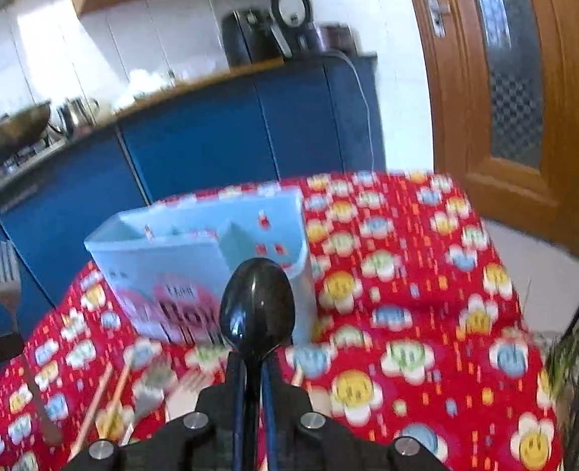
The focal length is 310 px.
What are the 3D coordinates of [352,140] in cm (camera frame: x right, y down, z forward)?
(29.6, -44.8, 137.7)

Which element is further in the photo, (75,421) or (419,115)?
(419,115)

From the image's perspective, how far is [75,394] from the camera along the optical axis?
216 mm

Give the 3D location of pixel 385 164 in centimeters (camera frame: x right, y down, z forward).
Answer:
(53.7, -40.4, 164.4)

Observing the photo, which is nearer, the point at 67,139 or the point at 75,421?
the point at 75,421

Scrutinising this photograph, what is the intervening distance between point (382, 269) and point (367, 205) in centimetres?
13.6

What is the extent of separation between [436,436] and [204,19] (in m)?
1.65

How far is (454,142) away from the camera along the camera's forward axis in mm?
1261

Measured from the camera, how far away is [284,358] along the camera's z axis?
227mm

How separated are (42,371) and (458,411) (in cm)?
41.5

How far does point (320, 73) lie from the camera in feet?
3.70

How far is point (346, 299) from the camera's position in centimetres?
27.7

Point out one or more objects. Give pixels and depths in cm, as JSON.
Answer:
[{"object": "holder", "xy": [174, 255], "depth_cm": 20.8}, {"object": "black spoon", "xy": [257, 303], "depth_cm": 10.9}]

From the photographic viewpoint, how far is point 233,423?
6.7 centimetres

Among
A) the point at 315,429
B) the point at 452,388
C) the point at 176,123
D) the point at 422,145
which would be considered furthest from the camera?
the point at 422,145

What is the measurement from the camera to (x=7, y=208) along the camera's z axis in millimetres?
499

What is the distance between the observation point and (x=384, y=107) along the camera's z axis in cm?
146.3

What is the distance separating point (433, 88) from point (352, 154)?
1.714 feet
